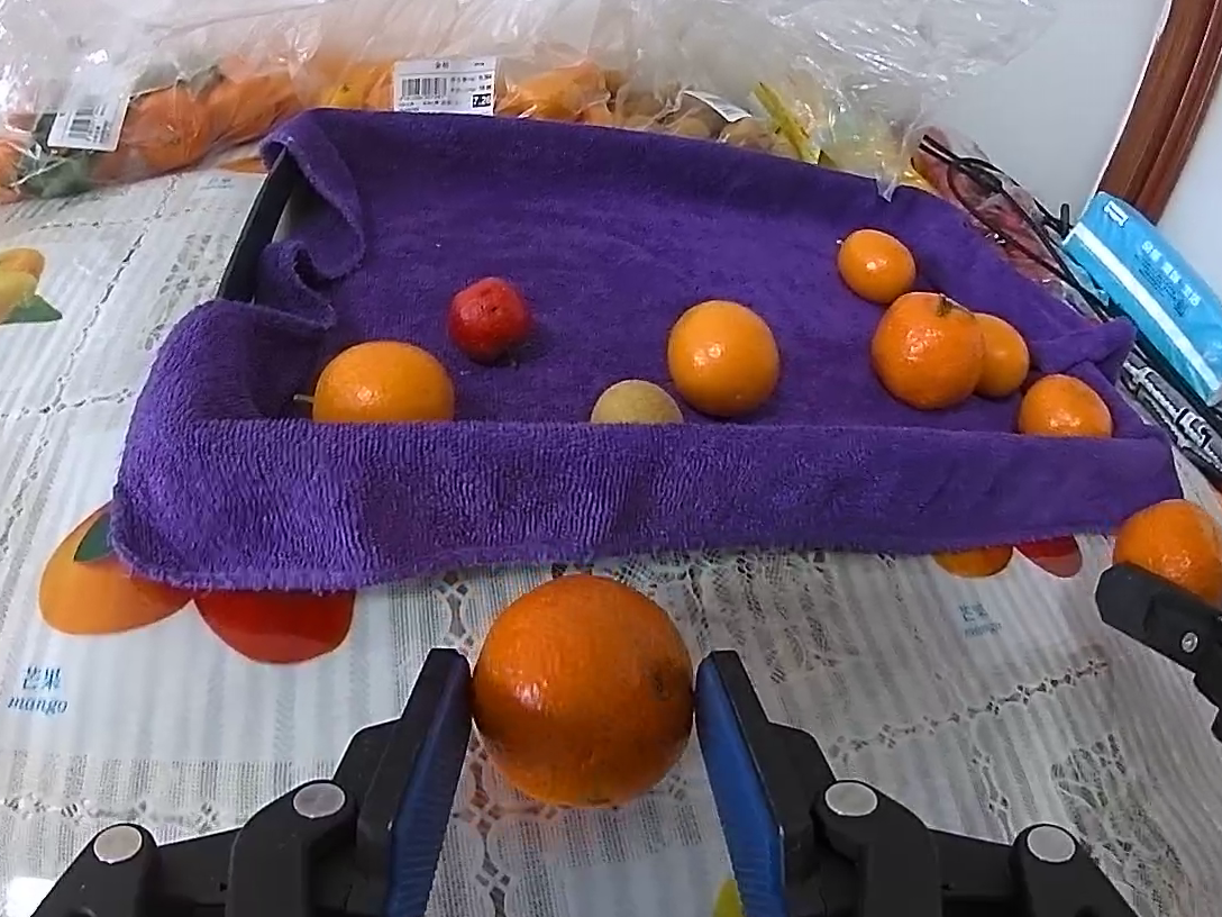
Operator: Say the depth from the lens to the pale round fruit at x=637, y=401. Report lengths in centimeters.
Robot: It's about 17.1 centimeters away.
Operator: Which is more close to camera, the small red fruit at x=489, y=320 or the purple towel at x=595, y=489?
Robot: Should be the purple towel.
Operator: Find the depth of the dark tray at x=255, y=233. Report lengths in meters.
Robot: Somewhere near 0.185 meters.
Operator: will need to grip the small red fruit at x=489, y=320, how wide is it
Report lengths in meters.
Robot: Somewhere near 0.024 meters.
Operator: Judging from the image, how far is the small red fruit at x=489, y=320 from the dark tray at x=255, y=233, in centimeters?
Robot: Somewhere around 8.1 centimeters.
